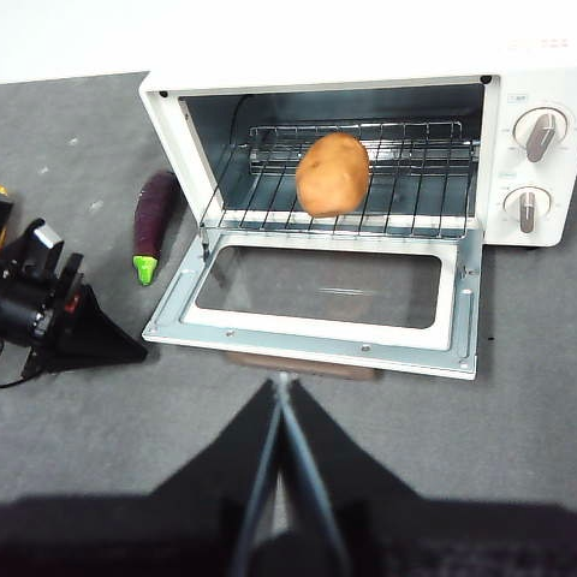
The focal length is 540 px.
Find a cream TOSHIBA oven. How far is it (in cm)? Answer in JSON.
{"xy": [470, 119], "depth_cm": 58.8}
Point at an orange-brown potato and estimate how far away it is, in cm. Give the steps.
Pixel: (333, 171)
Edges: (332, 134), (332, 215)
Apparent size = 215 - 134 = 81 px
True size ~ 7.4 cm
Distance from the camera = focal length * true size / apparent size = 540 * 7.4 / 81 = 49.3 cm
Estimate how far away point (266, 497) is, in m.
0.097
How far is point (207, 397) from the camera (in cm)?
49.3
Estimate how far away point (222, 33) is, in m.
0.502
